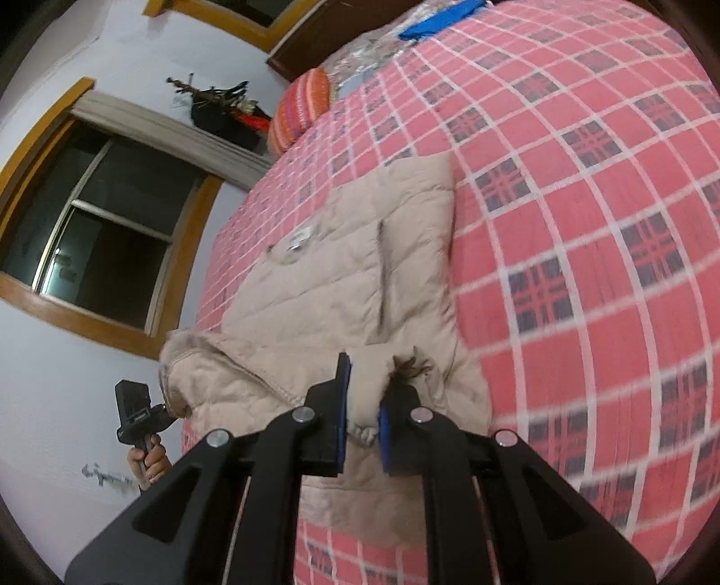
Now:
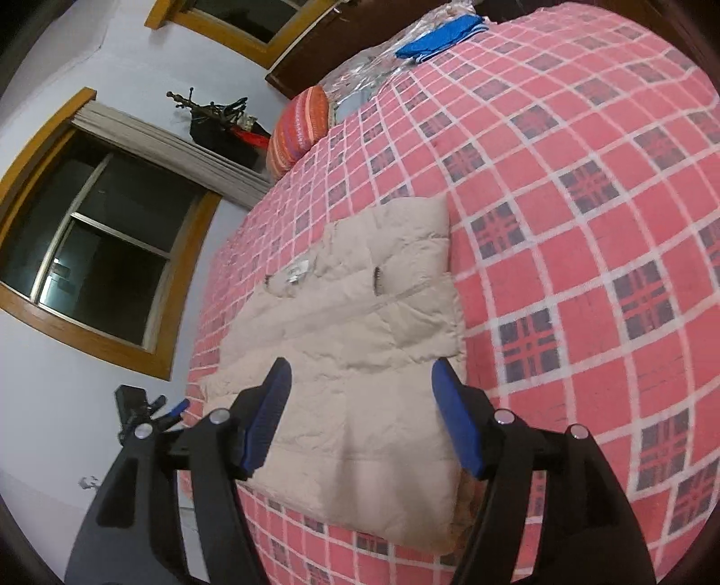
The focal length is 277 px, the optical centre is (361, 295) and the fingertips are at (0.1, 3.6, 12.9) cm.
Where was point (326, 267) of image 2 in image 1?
[329, 230]
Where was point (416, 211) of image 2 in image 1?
[421, 167]
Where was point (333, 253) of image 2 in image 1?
[336, 215]
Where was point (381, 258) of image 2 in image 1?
[386, 212]
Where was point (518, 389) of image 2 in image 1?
[531, 339]
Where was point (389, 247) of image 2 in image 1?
[394, 201]
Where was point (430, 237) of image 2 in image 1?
[436, 189]
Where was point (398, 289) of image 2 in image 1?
[402, 241]
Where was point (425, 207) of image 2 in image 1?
[429, 163]
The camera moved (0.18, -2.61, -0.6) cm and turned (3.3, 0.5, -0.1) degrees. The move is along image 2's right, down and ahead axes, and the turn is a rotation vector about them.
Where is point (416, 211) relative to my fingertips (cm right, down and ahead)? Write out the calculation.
In image 1: (421, 167)
Lens distortion: too large to triangulate
Depth ≈ 23.7 cm
Right of the camera ≈ 4.9 cm
Down from the camera ≈ -7.5 cm
From the fingertips = (right, down, depth) - fingertips = (4.9, -7.5, 23.7) - (0.1, 3.6, 12.9) = (4.8, -11.1, 10.8) cm
Would the fingertips close on that exact spot? no
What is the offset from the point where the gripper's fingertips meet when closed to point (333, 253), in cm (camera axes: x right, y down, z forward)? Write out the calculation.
In image 1: (336, 215)
Lens distortion: too large to triangulate
Depth ≈ 34.7 cm
Right of the camera = (x - centre x) × depth / focal length = (333 - 361) × 34.7 / 277 = -3.5 cm
Down from the camera = (y - centre y) × depth / focal length = (253 - 295) × 34.7 / 277 = -5.3 cm
From the fingertips = (right, down, depth) - fingertips = (-3.5, -5.3, 34.7) - (0.1, 3.6, 12.9) = (-3.6, -8.9, 21.8) cm
Would the fingertips close on that exact spot? no
